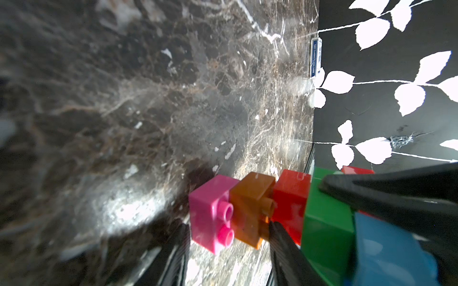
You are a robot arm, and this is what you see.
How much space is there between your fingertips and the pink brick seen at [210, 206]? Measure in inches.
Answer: About 0.7in.
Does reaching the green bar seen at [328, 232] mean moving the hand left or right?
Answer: Right, no doubt.
